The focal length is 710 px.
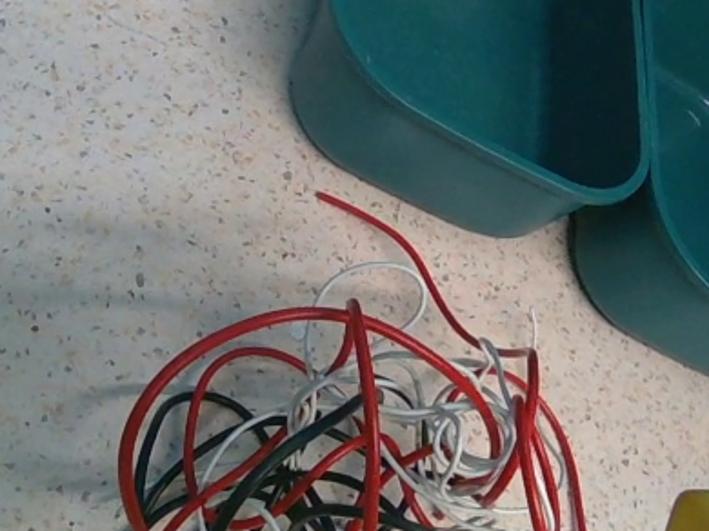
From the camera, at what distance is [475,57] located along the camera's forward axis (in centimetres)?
40.4

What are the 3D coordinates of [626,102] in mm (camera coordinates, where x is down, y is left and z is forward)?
(-78, -129, 348)

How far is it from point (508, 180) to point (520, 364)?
87 mm

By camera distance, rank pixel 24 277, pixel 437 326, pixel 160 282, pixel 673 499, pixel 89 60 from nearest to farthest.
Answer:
pixel 24 277, pixel 160 282, pixel 89 60, pixel 437 326, pixel 673 499

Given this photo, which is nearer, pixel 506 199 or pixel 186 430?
pixel 186 430

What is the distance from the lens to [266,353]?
26.1cm

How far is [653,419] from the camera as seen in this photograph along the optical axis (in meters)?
0.35

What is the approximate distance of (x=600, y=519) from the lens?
1.022 feet

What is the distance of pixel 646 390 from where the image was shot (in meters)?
0.36

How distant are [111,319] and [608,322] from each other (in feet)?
0.81

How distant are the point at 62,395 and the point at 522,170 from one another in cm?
18.7

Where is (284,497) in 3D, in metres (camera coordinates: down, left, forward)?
(0.072, 0.022, 0.218)

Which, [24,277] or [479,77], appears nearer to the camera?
[24,277]

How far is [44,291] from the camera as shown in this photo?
23.5 cm

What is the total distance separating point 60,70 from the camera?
0.898 ft

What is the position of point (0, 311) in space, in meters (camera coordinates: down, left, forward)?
(0.015, 0.117, 0.225)

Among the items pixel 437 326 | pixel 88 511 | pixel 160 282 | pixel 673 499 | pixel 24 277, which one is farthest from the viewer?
pixel 673 499

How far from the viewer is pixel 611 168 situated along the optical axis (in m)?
0.33

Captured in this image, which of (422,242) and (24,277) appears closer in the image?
(24,277)

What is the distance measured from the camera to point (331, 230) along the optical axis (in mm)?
307

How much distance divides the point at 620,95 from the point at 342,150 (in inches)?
5.80

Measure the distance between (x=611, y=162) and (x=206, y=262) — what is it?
193 mm

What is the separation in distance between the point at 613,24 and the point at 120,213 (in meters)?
0.28
